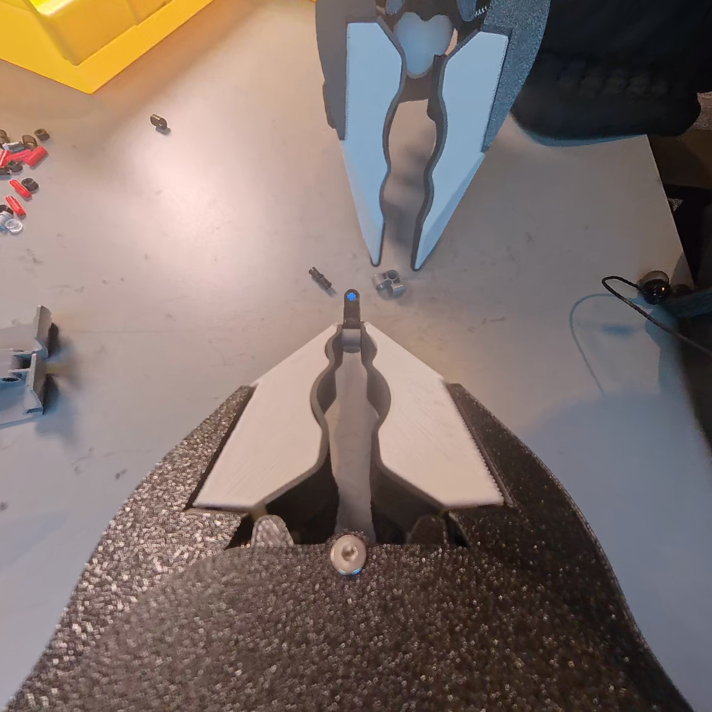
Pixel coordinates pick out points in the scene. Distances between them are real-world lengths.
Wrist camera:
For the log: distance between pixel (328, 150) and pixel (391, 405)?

8.9 inches.

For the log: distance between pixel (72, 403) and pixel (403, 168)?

10.0 inches.

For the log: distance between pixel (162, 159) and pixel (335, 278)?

6.4 inches.

